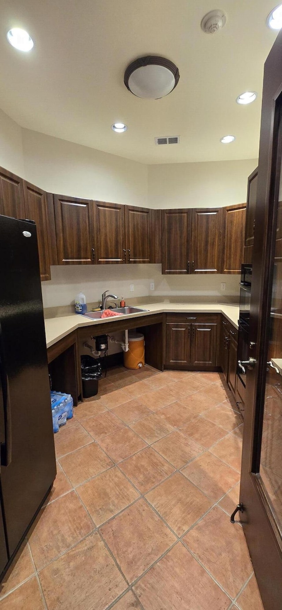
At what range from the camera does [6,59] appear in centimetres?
161

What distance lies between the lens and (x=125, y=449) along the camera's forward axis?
78.7 inches

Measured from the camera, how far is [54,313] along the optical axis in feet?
9.45

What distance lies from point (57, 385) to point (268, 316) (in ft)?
7.57

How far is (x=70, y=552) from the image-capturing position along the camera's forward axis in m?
1.28

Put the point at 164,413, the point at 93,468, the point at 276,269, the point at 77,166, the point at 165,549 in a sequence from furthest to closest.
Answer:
the point at 77,166 > the point at 164,413 > the point at 93,468 > the point at 165,549 > the point at 276,269

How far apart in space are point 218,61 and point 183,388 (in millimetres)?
2891

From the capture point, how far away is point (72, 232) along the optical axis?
8.76 feet

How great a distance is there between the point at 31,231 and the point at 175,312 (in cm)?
218

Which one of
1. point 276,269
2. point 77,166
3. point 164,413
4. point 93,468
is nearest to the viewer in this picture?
point 276,269

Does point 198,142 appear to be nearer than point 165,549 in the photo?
No

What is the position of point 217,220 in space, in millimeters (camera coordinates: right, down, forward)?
(987, -1093, 3238)

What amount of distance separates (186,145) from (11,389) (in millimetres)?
3035

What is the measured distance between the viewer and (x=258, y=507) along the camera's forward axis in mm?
1085

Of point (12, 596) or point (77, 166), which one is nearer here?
point (12, 596)

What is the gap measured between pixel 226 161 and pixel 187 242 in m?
1.23

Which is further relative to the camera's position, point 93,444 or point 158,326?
point 158,326

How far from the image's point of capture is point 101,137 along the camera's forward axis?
269cm

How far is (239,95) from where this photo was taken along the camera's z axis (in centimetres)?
201

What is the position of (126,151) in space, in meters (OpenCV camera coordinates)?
(-0.18, -1.89, 3.10)

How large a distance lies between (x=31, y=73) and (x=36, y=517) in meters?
2.86

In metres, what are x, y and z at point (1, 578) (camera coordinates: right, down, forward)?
(-0.61, 1.20, 1.10)

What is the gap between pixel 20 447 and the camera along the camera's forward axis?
1.24 m
